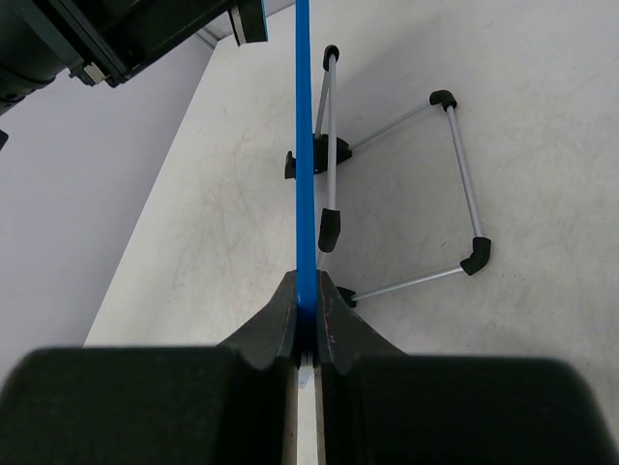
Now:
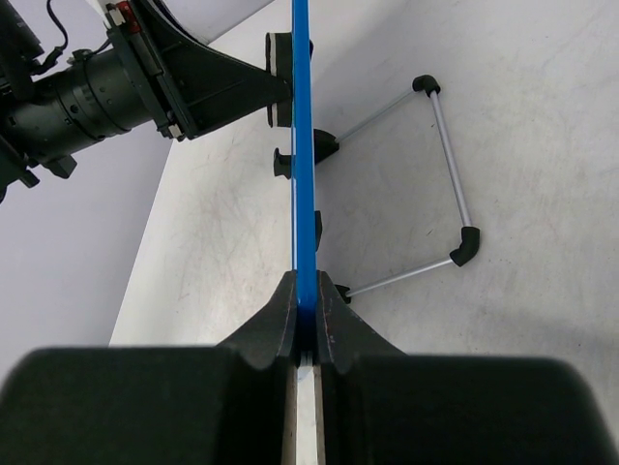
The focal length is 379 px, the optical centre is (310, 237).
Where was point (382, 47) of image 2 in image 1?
[407, 60]
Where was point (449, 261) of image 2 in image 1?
[459, 269]
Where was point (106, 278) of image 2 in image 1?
[94, 261]
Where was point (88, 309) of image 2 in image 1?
[72, 291]
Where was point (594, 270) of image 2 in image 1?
[607, 294]
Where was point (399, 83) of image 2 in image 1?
[420, 97]
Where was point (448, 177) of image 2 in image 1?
[466, 192]
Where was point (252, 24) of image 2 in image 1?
[272, 24]
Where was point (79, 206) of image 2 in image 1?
[75, 185]
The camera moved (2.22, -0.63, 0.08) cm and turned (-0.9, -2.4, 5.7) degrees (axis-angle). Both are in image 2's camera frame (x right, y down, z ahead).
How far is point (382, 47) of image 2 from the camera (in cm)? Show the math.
Match in image 1: (407, 60)
Lens distortion: small
Corrected for the turn = (407, 60) rotated by (0.9, 2.4, -5.7) degrees = (406, 41)
Disparity in x = 406 - 382 = 24 px
Pixels from centre = 406 - 310 = 96 px
Depth = (focal length * move right - pixels from centre * move ahead) / disparity = (379 * 2.22 - 96 * 0.08) / 24 = (841.38 - 7.68) / 24 = 833.7 / 24 = 34.7 cm
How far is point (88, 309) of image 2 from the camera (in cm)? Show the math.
Match in image 1: (72, 291)
Lens distortion: small
Corrected for the turn = (72, 291) rotated by (0.9, 2.4, -5.7) degrees = (100, 306)
Disparity in x = 100 - 88 = 12 px
Pixels from centre = 100 - 310 = -210 px
Depth = (focal length * move right - pixels from centre * move ahead) / disparity = (379 * 2.22 - (-210) * 0.08) / 12 = (841.38 - (-16.8)) / 12 = 858.18 / 12 = 71.5 cm
